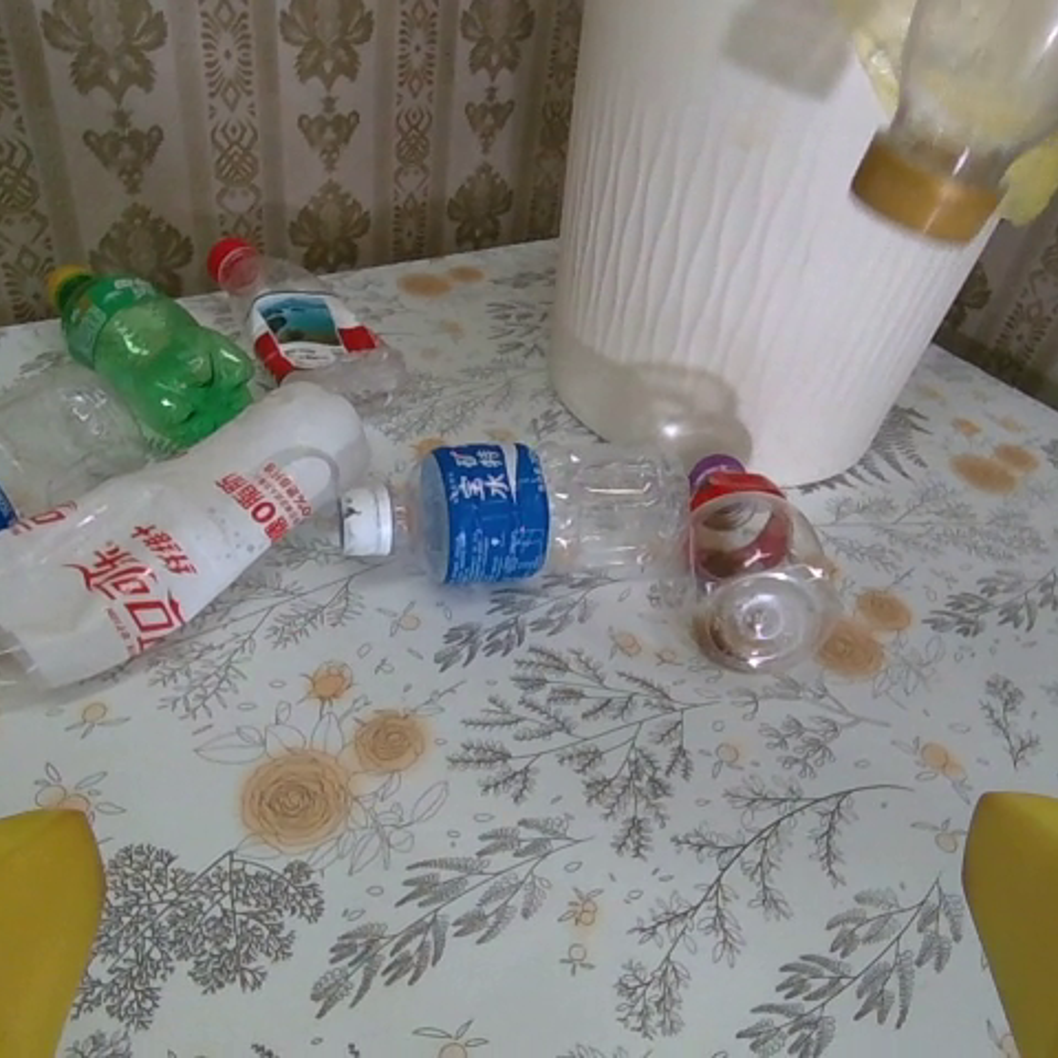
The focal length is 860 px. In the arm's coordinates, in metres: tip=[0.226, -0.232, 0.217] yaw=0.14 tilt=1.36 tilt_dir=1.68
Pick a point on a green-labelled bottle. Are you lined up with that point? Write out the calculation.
Green-labelled bottle: at (181, 375)
Spot straight below the gripper: below the image
Error right in the image ≈ -0.152 m
Error up in the image ≈ 0.334 m
Image right, in the arm's axes = (cos(yaw), sin(yaw)) = (cos(0.14), sin(0.14)) = (0.990, 0.140)
Image up, in the arm's axes = (-sin(yaw), cos(yaw)) = (-0.140, 0.990)
Move = error right × image right + error up × image up = -0.152 × (0.990, 0.140) + 0.334 × (-0.140, 0.990) = (-0.197, 0.309) m
Goal = tip + move = (0.226, -0.232) + (-0.197, 0.309) = (0.029, 0.077) m
Distance to move = √((-0.197)² + 0.309²) = 0.366 m
Lined up (within 0.02 m)? 0.366 ≥ 0.02, so no
